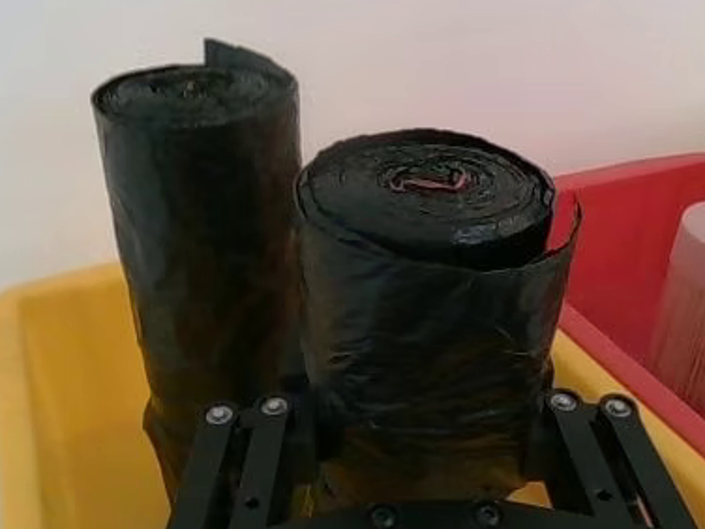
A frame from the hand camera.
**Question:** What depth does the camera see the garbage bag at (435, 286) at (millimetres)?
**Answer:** The camera is 127 millimetres from the garbage bag at (435, 286).

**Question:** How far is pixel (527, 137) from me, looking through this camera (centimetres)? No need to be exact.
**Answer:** Maybe 43 centimetres.

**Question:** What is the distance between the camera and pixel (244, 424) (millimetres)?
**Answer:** I'd estimate 153 millimetres.

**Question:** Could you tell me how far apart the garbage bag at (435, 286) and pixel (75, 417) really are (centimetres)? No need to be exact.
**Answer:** Estimated: 23 centimetres.

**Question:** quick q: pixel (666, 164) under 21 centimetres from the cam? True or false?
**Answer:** false

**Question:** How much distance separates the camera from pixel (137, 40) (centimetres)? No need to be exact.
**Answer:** I'd say 33 centimetres.

